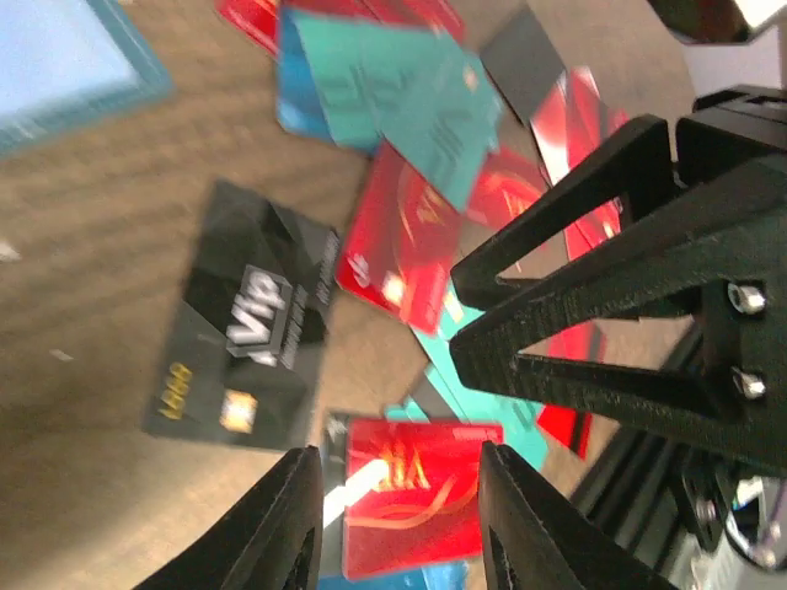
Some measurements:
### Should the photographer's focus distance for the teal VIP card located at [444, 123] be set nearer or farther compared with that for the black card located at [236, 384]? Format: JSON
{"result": "farther"}

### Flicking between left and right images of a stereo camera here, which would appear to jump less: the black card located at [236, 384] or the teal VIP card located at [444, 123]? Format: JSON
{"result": "the teal VIP card"}

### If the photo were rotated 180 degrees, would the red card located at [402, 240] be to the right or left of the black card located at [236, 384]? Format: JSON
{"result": "left"}

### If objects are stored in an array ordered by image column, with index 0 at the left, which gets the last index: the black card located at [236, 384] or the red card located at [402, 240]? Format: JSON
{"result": "the red card"}

